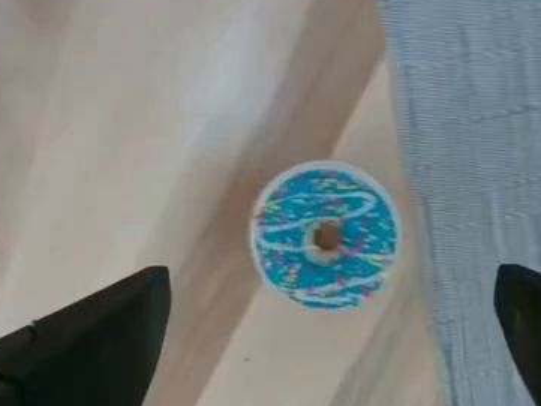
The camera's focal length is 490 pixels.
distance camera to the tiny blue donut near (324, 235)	16cm
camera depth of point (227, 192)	17cm
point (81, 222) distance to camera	18cm
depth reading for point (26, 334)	7cm
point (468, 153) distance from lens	16cm
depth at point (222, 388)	19cm
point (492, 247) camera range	16cm
